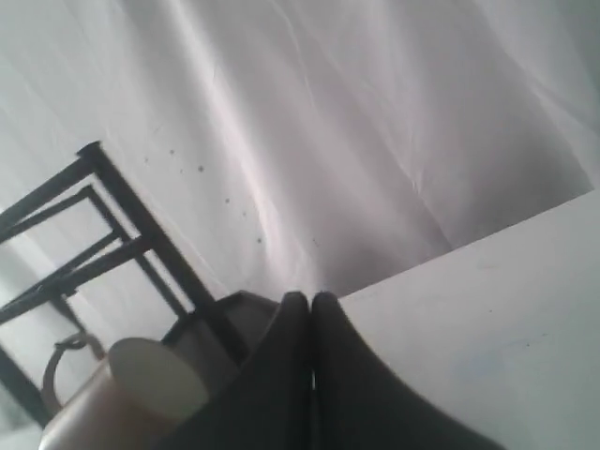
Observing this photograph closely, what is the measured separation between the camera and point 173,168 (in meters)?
0.982

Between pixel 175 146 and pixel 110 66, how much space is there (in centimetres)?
21.0

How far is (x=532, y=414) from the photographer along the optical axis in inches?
16.40

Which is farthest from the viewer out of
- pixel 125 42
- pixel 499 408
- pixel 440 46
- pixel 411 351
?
pixel 125 42

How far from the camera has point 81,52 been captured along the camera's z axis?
969 mm

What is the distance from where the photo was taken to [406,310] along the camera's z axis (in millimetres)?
666

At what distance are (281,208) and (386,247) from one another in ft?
0.686

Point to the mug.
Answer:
[123, 395]

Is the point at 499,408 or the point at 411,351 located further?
the point at 411,351

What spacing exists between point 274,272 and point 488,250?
41.4 centimetres

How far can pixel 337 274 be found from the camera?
886 millimetres

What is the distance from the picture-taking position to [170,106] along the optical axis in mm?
947

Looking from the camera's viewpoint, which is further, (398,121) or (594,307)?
(398,121)

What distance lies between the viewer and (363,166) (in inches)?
31.78

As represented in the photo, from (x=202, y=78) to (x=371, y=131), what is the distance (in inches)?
13.85

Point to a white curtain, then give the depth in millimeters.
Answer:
(356, 123), 793 millimeters

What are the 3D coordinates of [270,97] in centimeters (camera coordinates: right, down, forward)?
(-5.2, -19.8, 84.8)

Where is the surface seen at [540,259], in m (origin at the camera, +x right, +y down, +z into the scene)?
(0.320, 0.071, 0.618)

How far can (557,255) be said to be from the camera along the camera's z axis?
0.605 m
